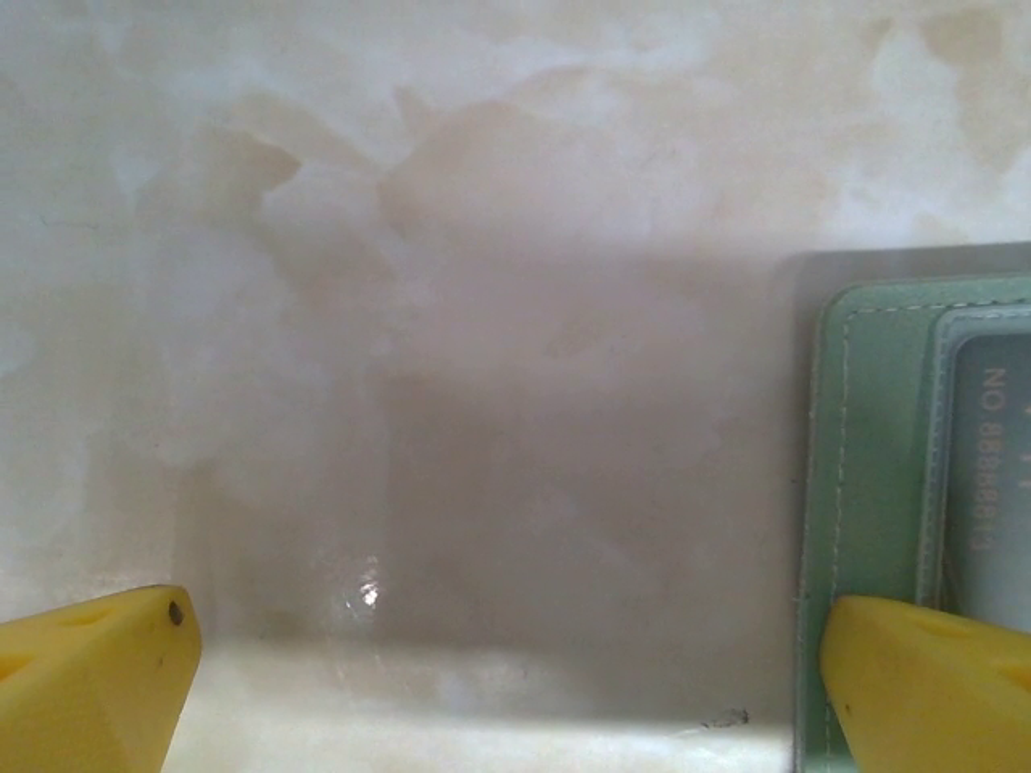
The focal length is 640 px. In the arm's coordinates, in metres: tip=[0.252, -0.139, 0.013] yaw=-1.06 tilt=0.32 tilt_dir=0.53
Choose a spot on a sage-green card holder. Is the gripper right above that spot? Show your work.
Sage-green card holder: at (919, 491)
Going straight down, the gripper lands at: (510, 609)
Gap right in the image: about 0.056 m
Gap up in the image: about 0.022 m
Image right, in the arm's axes = (cos(yaw), sin(yaw)) = (cos(-1.06), sin(-1.06)) = (0.489, -0.872)
Image up, in the arm's axes = (-sin(yaw), cos(yaw)) = (0.872, 0.489)
Move = gap right * image right + gap up * image up = 0.056 * (0.489, -0.872) + 0.022 * (0.872, 0.489) = (0.047, -0.038) m
Goal = tip + move = (0.252, -0.139) + (0.047, -0.038) = (0.299, -0.177) m
Length of the move = sqrt(0.047^2 + (-0.038)^2) = 0.060 m
Lined up (within 0.02 m)? 0.060 >= 0.02, so no
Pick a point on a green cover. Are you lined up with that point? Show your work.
Green cover: at (890, 342)
Going straight down, the gripper lands at: (510, 609)
Gap right in the image: about 0.051 m
Gap up in the image: about 0.042 m
Image right, in the arm's axes = (cos(yaw), sin(yaw)) = (cos(-1.06), sin(-1.06)) = (0.489, -0.872)
Image up, in the arm's axes = (-sin(yaw), cos(yaw)) = (0.872, 0.489)
Move = gap right * image right + gap up * image up = 0.051 * (0.489, -0.872) + 0.042 * (0.872, 0.489) = (0.062, -0.024) m
Goal = tip + move = (0.252, -0.139) + (0.062, -0.024) = (0.314, -0.163) m
Length of the move = sqrt(0.062^2 + (-0.024)^2) = 0.066 m
Lined up (within 0.02 m)? 0.066 >= 0.02, so no
